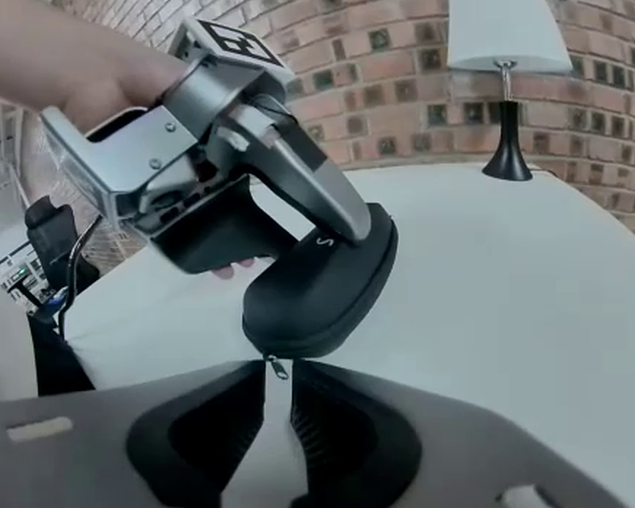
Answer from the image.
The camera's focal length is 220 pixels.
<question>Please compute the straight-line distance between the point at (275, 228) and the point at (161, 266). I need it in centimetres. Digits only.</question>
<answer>22.9</answer>
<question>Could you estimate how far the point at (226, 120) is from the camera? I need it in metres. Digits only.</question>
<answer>0.110</answer>
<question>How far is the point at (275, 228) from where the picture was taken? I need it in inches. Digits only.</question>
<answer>6.9</answer>
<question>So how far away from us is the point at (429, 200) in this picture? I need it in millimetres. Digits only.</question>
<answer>306</answer>
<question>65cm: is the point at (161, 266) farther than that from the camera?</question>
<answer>no</answer>
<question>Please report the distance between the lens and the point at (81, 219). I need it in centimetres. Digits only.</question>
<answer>135.2</answer>
